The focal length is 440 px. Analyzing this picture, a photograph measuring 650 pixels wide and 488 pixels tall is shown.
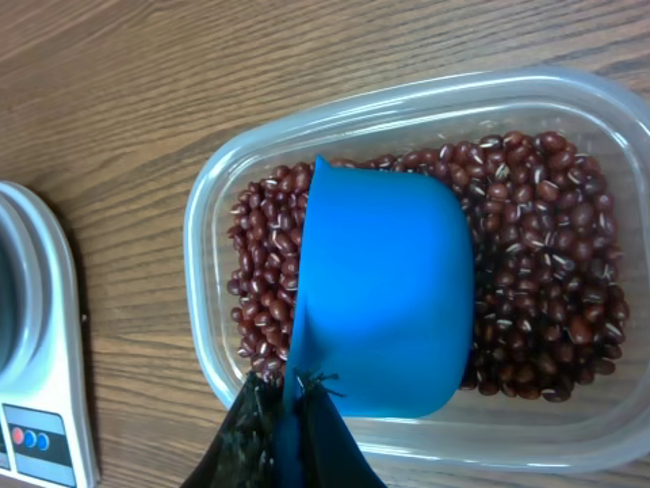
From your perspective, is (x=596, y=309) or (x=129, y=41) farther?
(x=129, y=41)

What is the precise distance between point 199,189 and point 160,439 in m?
0.19

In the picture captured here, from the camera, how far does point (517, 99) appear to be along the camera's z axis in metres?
0.13

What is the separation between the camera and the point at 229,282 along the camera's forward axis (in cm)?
17.6

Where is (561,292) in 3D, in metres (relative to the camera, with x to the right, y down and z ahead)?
(0.077, 0.016, 0.149)

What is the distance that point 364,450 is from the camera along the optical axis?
15.1cm

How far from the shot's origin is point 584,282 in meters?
0.15

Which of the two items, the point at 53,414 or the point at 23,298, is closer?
the point at 23,298

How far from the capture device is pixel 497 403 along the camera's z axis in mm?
153

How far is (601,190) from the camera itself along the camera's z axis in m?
0.14

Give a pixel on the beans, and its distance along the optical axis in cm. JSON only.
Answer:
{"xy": [543, 271], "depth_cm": 15.1}

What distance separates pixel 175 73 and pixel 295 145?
0.476 feet

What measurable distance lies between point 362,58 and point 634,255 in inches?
5.62

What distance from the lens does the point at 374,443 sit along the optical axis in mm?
150

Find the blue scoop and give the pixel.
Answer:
(387,298)

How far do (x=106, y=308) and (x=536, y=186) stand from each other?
0.26m

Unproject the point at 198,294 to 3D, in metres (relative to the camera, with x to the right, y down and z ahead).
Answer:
(-0.049, 0.020, 0.168)

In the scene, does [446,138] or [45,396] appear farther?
[45,396]

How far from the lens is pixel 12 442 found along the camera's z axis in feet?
1.00
